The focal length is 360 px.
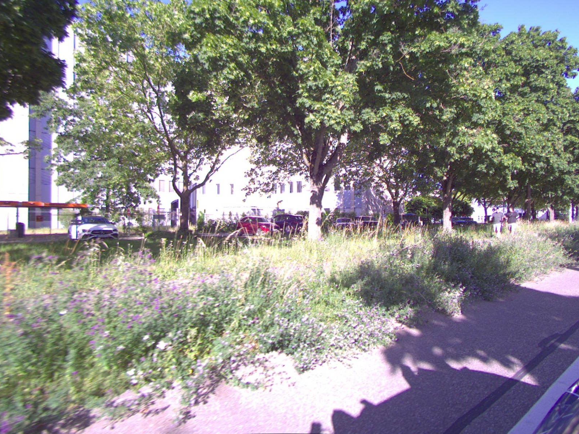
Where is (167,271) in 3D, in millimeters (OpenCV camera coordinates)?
(-2617, 1120, 7705)

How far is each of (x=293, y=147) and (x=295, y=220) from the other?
7.72 meters

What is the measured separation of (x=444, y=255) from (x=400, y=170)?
10.6 m

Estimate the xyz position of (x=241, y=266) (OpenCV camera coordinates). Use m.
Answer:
(-1.19, 1.16, 8.83)

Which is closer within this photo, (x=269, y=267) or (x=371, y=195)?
(x=269, y=267)

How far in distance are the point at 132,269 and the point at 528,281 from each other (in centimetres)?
876

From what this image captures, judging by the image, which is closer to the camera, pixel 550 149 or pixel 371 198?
pixel 550 149

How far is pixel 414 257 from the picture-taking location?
20.9 feet

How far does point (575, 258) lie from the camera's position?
10.6 meters

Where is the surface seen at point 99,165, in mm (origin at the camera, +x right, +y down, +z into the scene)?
(-16460, -4309, 31037)

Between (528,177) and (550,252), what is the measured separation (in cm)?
2034

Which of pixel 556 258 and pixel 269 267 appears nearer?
pixel 269 267

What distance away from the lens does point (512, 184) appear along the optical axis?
2617 centimetres

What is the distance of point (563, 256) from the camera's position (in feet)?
32.9

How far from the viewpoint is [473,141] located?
12.3 meters

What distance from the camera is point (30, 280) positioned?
6359 millimetres

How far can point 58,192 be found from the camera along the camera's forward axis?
45949 millimetres

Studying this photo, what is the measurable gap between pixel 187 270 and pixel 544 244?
993cm

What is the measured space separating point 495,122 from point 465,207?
53.8 metres

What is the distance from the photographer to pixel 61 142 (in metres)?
30.5

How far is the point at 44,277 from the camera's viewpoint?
20.5 feet

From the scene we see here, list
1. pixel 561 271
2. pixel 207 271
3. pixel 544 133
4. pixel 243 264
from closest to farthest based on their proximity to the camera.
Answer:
pixel 207 271 < pixel 243 264 < pixel 561 271 < pixel 544 133

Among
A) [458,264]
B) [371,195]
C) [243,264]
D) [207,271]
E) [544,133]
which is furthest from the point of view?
[371,195]
